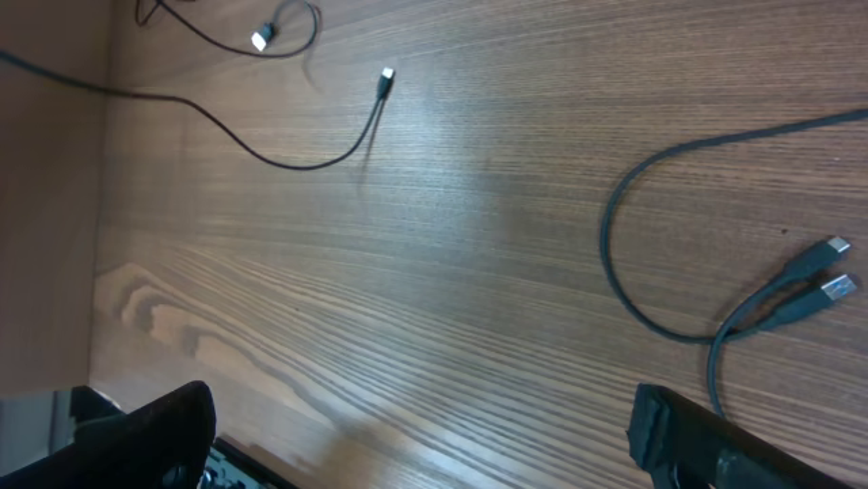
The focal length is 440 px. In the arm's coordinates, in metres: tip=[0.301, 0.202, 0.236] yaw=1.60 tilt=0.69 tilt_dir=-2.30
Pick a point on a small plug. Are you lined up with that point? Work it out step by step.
Small plug: at (823, 294)
Going straight down, the gripper lands at: (615, 302)
Error right in the picture: about 0.108 m
Error up in the picture: about 0.012 m
Picture right, in the arm's axes = (cos(yaw), sin(yaw)) = (cos(1.60), sin(1.60)) = (-0.029, 1.000)
Picture up, in the arm's axes = (-sin(yaw), cos(yaw)) = (-1.000, -0.029)
Move = error right * picture right + error up * picture up = 0.108 * (-0.029, 1.000) + 0.012 * (-1.000, -0.029) = (-0.015, 0.108) m
New position = tip + move = (0.301, 0.202) + (-0.015, 0.108) = (0.286, 0.310) m
Distance to move = sqrt((-0.015)^2 + 0.108^2) = 0.109 m
Lined up (within 0.02 m)? 0.109 >= 0.02, so no
